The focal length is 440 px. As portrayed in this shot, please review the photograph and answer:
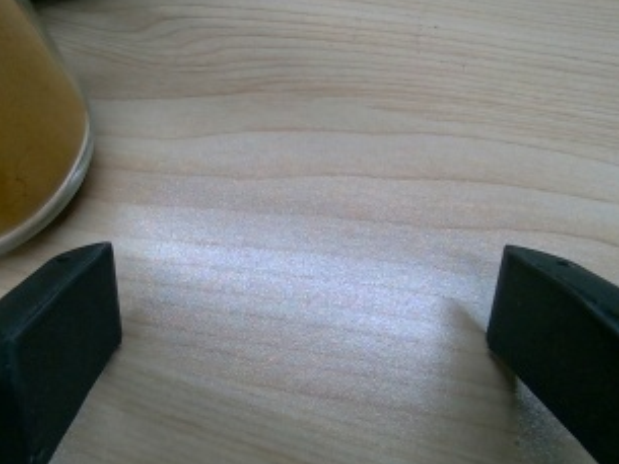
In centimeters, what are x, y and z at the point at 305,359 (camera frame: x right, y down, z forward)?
(-0.1, 3.5, 12.1)

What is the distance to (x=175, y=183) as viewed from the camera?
146mm

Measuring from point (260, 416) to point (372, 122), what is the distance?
0.351 feet

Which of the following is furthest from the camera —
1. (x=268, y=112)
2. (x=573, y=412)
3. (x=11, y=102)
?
(x=268, y=112)

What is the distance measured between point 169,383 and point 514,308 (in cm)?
8.5

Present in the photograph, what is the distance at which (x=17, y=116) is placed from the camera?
0.110 m

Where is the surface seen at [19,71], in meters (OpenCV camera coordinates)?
(-0.076, -0.042, 0.108)

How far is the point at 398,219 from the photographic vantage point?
0.474 feet

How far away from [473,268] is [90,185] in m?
0.127

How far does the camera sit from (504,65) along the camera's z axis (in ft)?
0.601

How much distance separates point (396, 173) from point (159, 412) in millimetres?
105

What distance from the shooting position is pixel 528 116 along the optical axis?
0.559 ft

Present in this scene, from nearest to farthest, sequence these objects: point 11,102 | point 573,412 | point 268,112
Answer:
point 573,412 < point 11,102 < point 268,112

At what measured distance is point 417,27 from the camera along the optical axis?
19.3 centimetres

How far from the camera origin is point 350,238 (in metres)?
0.140

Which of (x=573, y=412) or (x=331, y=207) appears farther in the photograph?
(x=331, y=207)

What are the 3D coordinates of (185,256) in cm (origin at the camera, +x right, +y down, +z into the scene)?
(-3.8, 0.8, 13.3)

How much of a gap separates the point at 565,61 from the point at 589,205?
70 millimetres

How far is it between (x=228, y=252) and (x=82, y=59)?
110 millimetres

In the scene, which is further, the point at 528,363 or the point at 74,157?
the point at 74,157

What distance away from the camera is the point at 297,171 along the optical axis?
15.1 centimetres

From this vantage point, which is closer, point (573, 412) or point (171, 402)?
point (573, 412)

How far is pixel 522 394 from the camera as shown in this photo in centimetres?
12.1
